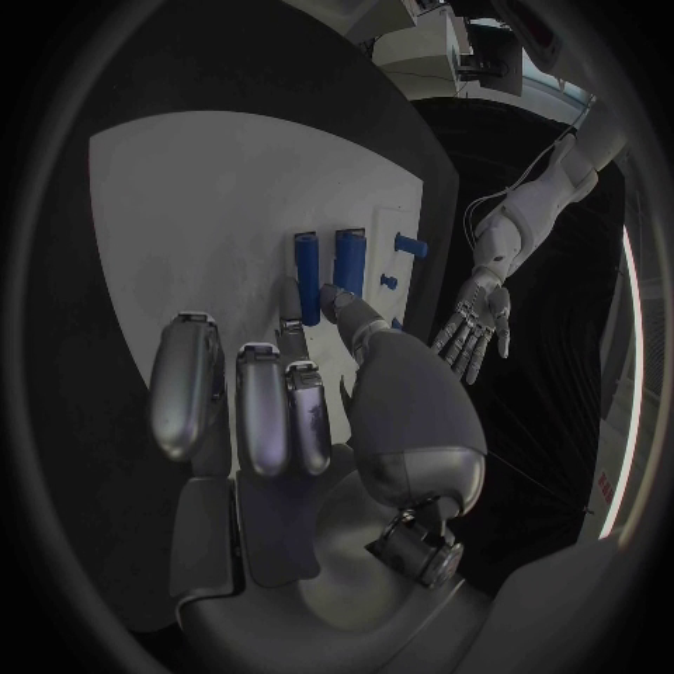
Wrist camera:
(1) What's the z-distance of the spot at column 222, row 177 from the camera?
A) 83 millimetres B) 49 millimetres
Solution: A
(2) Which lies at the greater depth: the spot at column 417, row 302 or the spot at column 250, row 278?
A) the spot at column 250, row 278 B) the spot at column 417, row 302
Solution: B
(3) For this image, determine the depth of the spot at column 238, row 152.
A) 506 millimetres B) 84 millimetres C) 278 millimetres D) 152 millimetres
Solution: B
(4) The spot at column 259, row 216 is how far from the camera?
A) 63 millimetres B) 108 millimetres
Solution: B
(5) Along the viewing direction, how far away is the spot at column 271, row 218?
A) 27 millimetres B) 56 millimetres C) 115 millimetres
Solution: C
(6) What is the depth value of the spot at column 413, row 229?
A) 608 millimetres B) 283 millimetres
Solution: B
